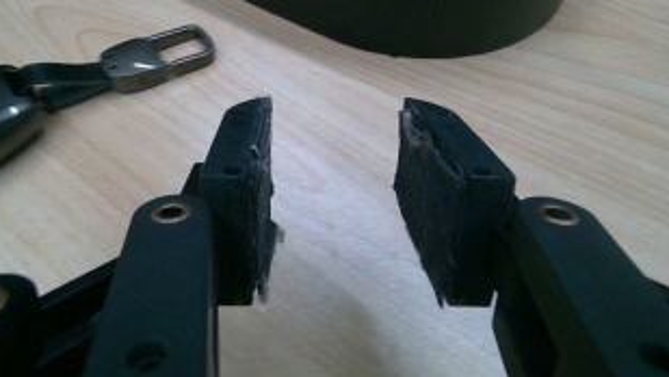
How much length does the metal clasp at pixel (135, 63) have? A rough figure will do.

42 millimetres

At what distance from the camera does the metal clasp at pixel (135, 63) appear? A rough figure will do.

172 millimetres

